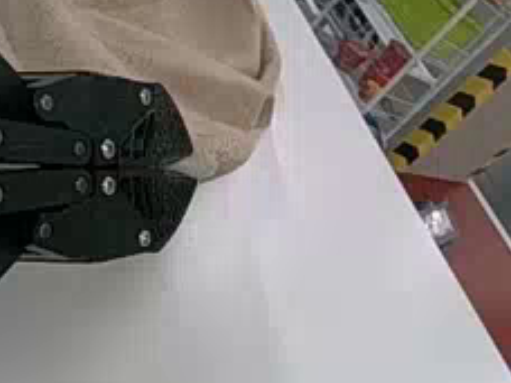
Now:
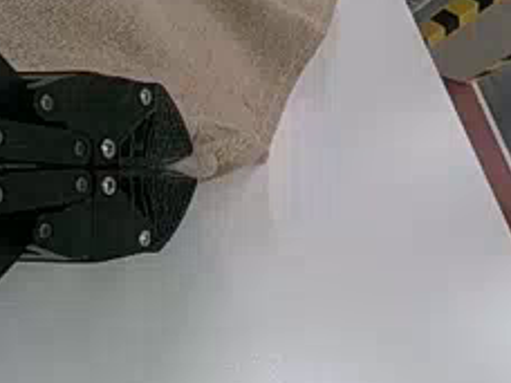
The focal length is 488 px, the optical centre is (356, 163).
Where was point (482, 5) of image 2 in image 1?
[465, 110]
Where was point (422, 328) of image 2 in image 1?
out of view
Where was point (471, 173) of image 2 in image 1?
[455, 302]
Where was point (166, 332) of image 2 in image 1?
out of view
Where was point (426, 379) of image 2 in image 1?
out of view
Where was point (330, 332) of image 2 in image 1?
out of view
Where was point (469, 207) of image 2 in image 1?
[455, 339]
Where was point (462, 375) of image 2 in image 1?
out of view
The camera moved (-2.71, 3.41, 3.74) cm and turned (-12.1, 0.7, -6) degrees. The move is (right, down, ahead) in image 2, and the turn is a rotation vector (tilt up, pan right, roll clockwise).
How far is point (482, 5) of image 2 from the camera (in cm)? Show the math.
In image 1: (465, 110)
Lens distortion: small
Corrected for the turn = (465, 110) rotated by (12.1, -0.7, 6) degrees = (474, 14)
Shift in y = 14 - 5 = 9 px, too small to triangulate
Depth by eye ~ 219.1 cm
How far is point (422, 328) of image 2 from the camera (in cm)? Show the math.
In image 1: out of view, so can't triangulate
Depth by eye ~ 30.9 cm
